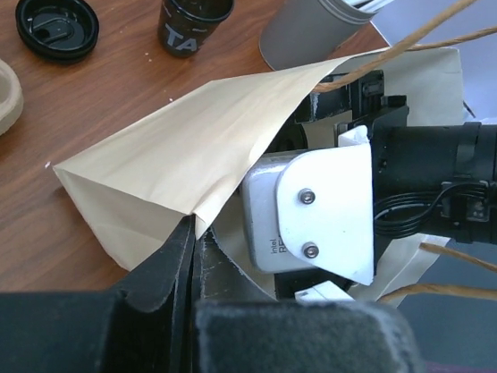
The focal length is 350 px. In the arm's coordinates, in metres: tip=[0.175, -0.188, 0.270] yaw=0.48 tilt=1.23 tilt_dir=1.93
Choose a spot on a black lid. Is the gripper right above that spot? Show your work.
Black lid: pixel (56, 22)
Where the gripper would land: (197, 224)
Gap right in the picture ≈ -0.112 m
Gap up in the picture ≈ 0.279 m
Picture right, in the arm's axes = (cos(yaw), sin(yaw)) = (cos(0.48), sin(0.48)) = (0.887, 0.462)
Picture up, in the arm's axes = (-sin(yaw), cos(yaw)) = (-0.462, 0.887)
Move = gap right × picture right + gap up × picture up = -0.112 × (0.887, 0.462) + 0.279 × (-0.462, 0.887) = (-0.228, 0.196) m
Goal = tip + move = (0.175, -0.188) + (-0.228, 0.196) = (-0.053, 0.008) m
Distance to move = √((-0.228)² + 0.196²) = 0.301 m
Lined up (within 0.02 m)? 0.301 ≥ 0.02, so no
